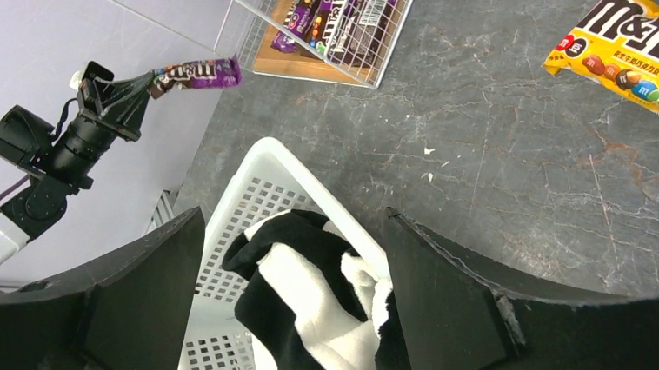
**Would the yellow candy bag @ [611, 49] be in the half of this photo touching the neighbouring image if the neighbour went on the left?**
No.

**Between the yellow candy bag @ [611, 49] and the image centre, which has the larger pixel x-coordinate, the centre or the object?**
The object.

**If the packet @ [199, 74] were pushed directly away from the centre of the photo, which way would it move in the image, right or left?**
Left.

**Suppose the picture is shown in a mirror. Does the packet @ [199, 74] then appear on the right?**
Yes.

